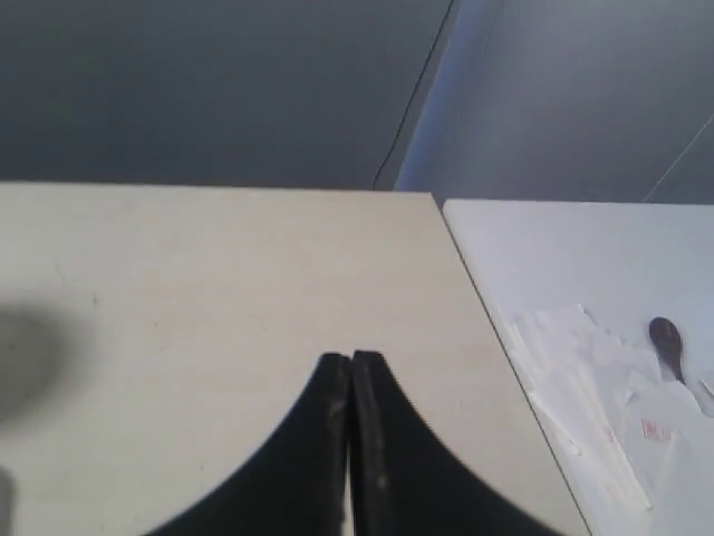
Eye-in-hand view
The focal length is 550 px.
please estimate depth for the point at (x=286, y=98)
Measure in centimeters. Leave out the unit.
97

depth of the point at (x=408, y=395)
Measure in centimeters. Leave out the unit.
58

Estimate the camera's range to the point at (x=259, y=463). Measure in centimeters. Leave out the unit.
7

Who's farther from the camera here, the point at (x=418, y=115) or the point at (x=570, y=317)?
point at (x=418, y=115)

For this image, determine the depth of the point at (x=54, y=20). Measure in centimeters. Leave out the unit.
77

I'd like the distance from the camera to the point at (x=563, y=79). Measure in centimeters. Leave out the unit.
105

